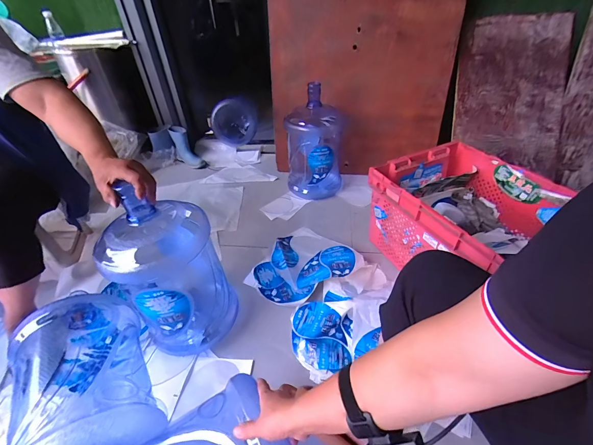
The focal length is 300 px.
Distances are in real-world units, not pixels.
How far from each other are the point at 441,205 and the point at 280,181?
0.793 meters

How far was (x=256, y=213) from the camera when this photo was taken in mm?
1332

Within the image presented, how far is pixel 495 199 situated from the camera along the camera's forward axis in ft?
3.538

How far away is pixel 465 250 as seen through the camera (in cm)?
74.6

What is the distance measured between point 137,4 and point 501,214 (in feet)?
5.457

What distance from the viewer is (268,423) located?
0.427 m

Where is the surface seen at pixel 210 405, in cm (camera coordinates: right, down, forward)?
(-15.6, 33.2, 54.1)

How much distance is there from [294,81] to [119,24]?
2.642 ft

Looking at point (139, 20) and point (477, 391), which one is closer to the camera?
point (477, 391)

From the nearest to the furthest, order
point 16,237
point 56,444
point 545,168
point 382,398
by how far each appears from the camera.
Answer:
point 382,398 < point 56,444 < point 16,237 < point 545,168

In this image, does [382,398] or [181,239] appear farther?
[181,239]

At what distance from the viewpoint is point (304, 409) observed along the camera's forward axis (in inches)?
16.05

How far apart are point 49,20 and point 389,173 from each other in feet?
5.224

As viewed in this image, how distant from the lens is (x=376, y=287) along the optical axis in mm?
991

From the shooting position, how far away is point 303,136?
3.993 ft

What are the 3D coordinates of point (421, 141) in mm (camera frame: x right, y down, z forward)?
(654, -422, 1559)

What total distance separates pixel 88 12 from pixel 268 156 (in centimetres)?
101.7

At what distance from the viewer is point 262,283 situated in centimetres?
103.0

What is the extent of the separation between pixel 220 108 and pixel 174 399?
1.324m

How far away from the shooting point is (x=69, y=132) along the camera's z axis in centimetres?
69.8

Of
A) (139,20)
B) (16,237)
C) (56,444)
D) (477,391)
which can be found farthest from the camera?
(139,20)

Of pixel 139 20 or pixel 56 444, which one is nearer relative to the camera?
pixel 56 444

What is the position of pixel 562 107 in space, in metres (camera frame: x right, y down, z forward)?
(1.226, -0.528, 1.376)
